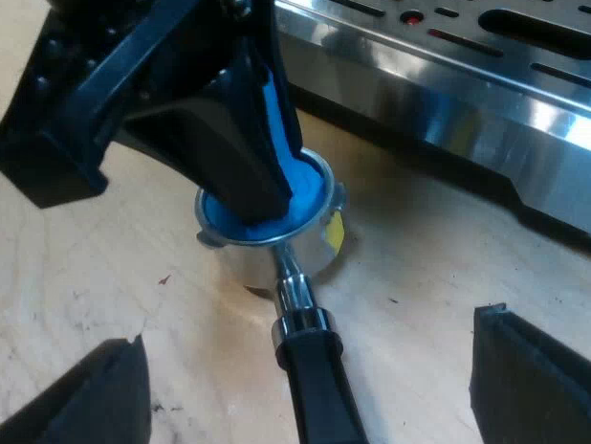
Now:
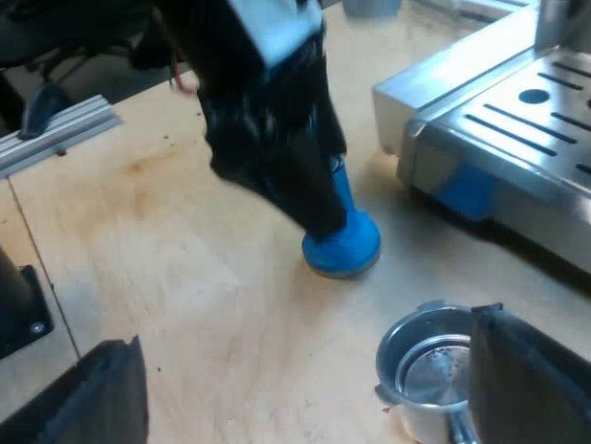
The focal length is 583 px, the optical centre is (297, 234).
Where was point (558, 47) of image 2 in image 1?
out of view
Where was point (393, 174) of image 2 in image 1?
hidden
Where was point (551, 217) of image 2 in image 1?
[303, 57]
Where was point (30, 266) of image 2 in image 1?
out of view
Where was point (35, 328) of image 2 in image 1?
out of view
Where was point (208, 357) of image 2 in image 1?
out of view
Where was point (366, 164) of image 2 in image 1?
hidden
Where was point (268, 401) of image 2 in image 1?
[30, 303]
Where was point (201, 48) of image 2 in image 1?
moved
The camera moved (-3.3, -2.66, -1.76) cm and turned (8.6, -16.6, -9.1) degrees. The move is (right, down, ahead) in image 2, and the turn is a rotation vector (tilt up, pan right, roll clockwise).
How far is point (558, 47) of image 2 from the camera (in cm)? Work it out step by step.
Same point in image 1: out of view, so can't triangulate
Depth by eye ≈ 39.8 cm
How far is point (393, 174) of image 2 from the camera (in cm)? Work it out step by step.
Same point in image 1: hidden, so can't triangulate
Depth by eye ≈ 42.8 cm
